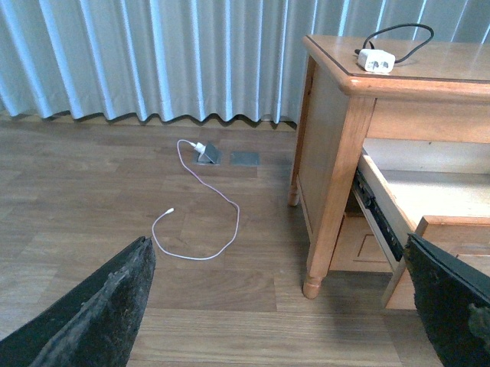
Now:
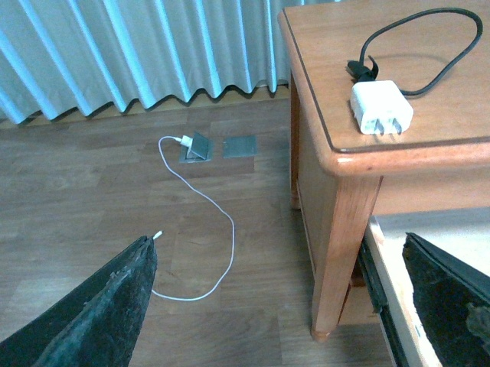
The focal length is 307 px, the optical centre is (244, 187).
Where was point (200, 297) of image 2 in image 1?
[206, 258]
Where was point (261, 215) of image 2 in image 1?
[262, 207]
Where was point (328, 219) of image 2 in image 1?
[337, 141]
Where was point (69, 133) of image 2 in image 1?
[90, 131]
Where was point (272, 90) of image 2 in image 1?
[276, 122]
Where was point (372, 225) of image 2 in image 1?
[364, 154]
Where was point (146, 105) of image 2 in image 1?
[165, 119]
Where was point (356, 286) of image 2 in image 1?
[348, 217]
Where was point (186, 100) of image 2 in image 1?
[201, 119]
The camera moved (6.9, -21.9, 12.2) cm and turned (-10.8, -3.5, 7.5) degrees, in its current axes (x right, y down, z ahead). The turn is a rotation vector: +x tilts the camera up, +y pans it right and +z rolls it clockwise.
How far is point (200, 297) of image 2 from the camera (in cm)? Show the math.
In image 1: (206, 258)
Lens distortion: small
Without the rotation = (206, 258) rotated by (10.8, 3.5, -7.5) degrees = (231, 202)
Shift in y = 202 - 297 = -95 px
Pixels from centre = 202 - 187 = 15 px
Depth = (focal length * move down - pixels from centre * move ahead) / shift = (307 * (-21.9) - 15 * 12.2) / (-95) = (-6723.3 - 183) / (-95) = -6906.3 / (-95) = 72.7 cm
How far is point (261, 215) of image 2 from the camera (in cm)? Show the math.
In image 1: (262, 207)
Lens distortion: small
Without the rotation = (262, 207) rotated by (10.8, 3.5, -7.5) degrees = (280, 145)
Shift in y = 145 - 215 = -70 px
Pixels from centre = 145 - 187 = -42 px
Depth = (focal length * move down - pixels from centre * move ahead) / shift = (307 * (-21.9) - (-42) * 12.2) / (-70) = (-6723.3 - (-512.4)) / (-70) = -6210.9 / (-70) = 88.7 cm
